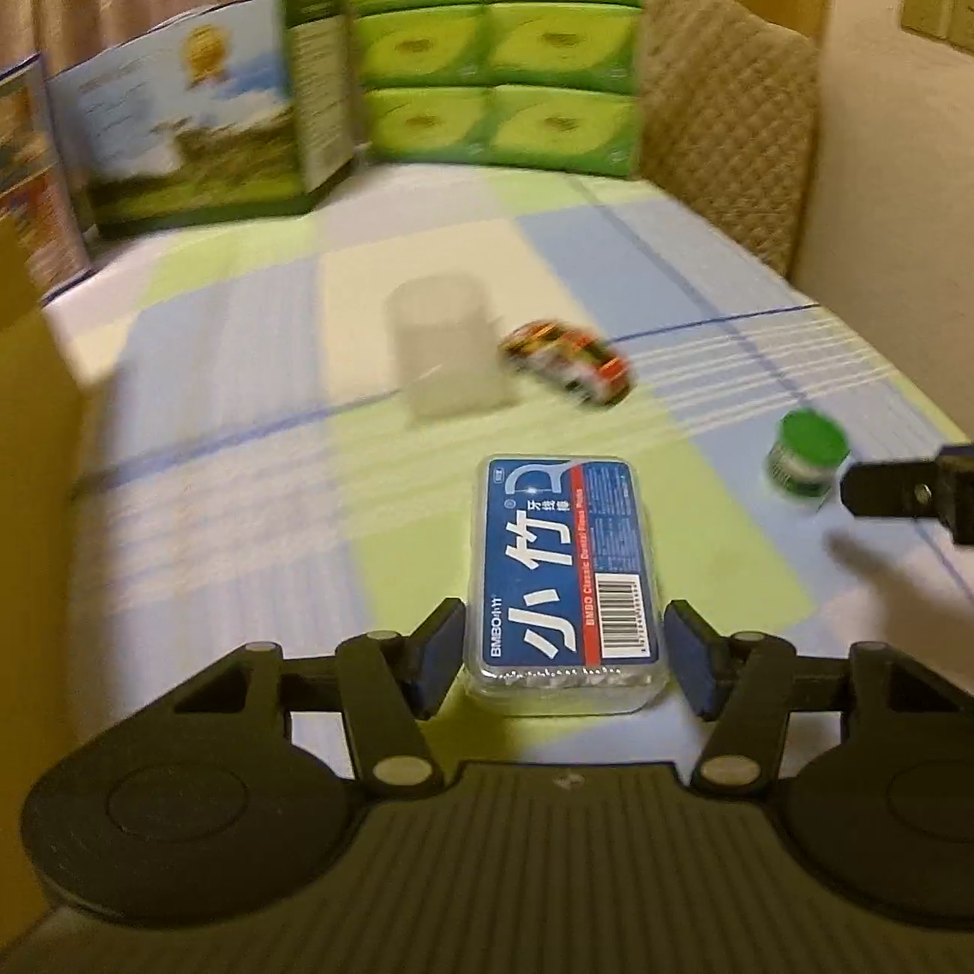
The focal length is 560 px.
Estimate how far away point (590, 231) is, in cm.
38.5
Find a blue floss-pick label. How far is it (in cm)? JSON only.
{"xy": [563, 577], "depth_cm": 14.9}
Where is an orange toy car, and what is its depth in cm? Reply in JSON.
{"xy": [571, 364], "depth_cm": 25.3}
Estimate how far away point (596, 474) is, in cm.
17.1
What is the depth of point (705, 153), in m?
0.647
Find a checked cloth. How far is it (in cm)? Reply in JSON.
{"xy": [656, 248], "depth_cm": 37.3}
